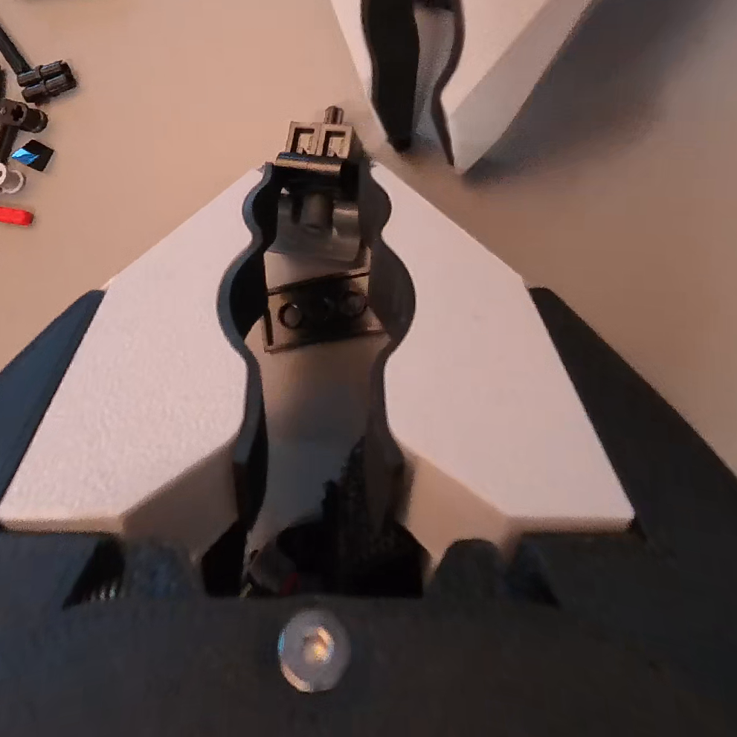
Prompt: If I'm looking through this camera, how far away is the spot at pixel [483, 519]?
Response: Approx. 7.0 centimeters

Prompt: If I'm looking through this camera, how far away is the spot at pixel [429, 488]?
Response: Approx. 7.3 centimeters

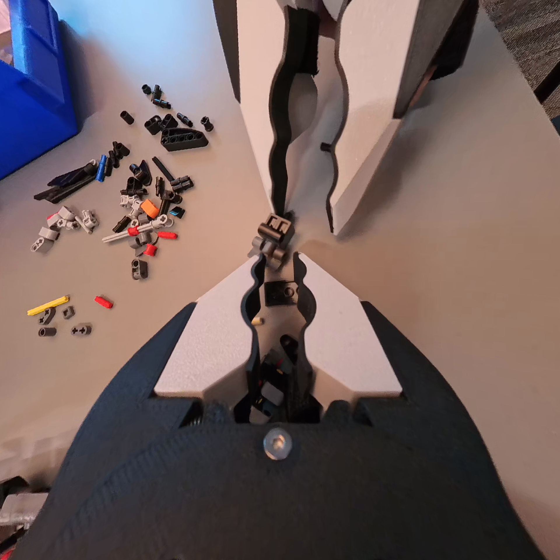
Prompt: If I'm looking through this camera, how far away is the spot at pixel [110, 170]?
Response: Approx. 21.0 centimeters

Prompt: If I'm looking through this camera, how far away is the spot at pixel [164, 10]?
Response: Approx. 23.5 centimeters

